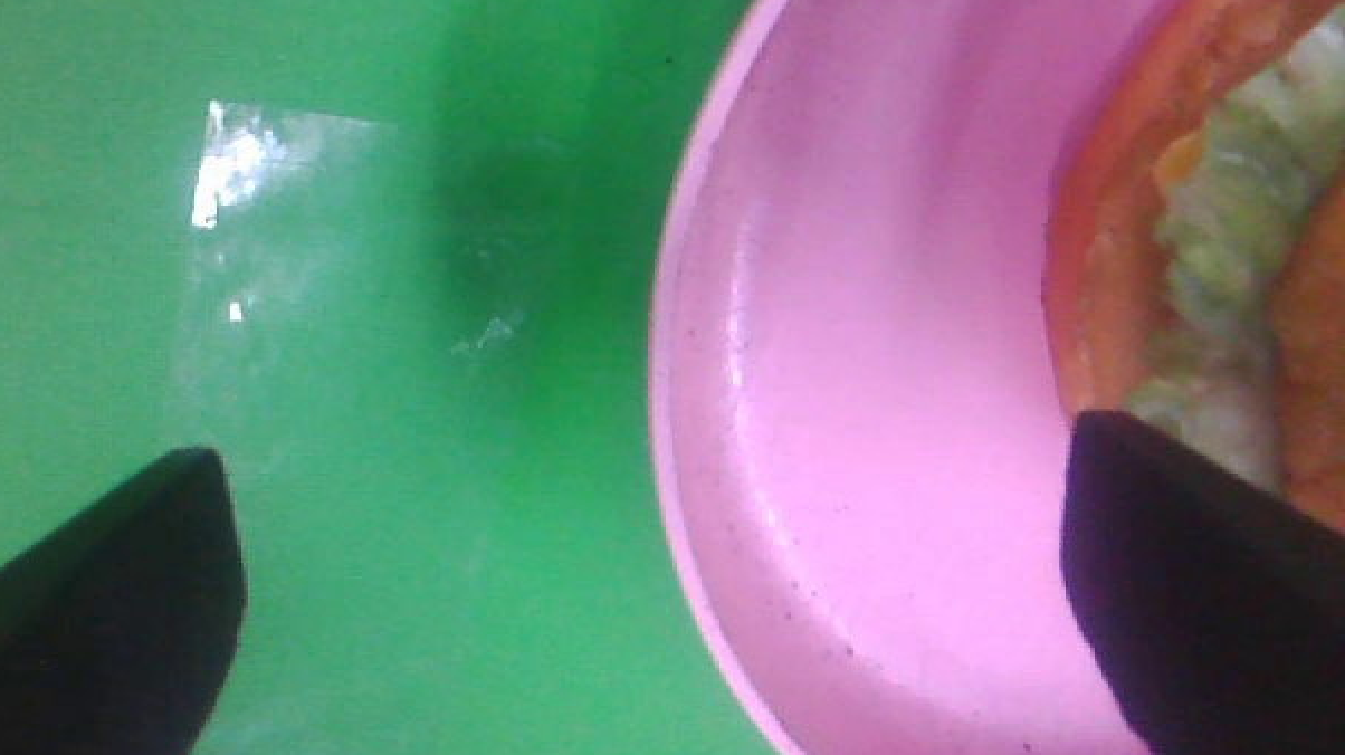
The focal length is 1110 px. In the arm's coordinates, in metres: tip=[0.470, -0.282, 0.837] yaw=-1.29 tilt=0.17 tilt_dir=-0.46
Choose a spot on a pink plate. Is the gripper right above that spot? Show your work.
Pink plate: at (861, 432)
Spot straight below the gripper: (601, 350)
Offset right in the picture ~ 0.042 m
Offset up in the picture ~ -0.012 m
Picture right, in the arm's axes = (cos(yaw), sin(yaw)) = (cos(-1.29), sin(-1.29)) = (0.277, -0.961)
Picture up, in the arm's axes = (-sin(yaw), cos(yaw)) = (0.961, 0.277)
Move = offset right * picture right + offset up * picture up = 0.042 * (0.277, -0.961) + (-0.012) * (0.961, 0.277) = (0.000, -0.044) m
Goal = tip + move = (0.470, -0.282) + (0.000, -0.044) = (0.470, -0.326) m
Length of the move = sqrt(0.000**2 + (-0.044)**2) = 0.044 m
Lined up (within 0.02 m)? 0.044 >= 0.02, so no
